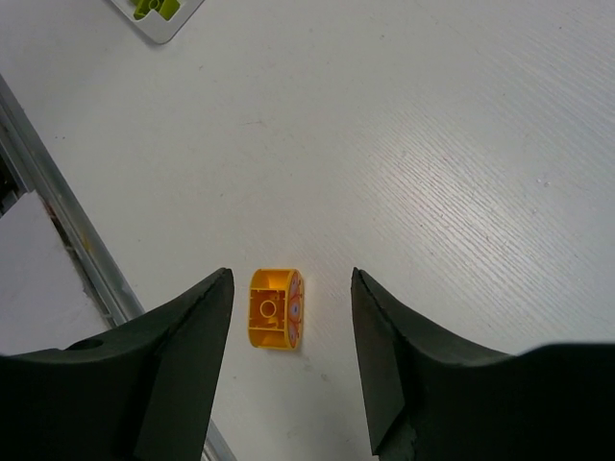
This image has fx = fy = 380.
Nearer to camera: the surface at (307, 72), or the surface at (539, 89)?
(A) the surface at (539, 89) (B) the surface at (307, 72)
(A)
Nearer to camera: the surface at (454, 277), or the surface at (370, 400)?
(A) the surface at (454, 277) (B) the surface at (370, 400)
(B)
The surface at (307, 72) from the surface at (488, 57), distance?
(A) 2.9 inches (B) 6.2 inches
(B)
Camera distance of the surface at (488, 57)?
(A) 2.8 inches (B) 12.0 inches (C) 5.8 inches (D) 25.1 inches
(B)
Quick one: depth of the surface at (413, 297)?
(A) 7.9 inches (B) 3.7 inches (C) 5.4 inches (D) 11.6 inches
(D)
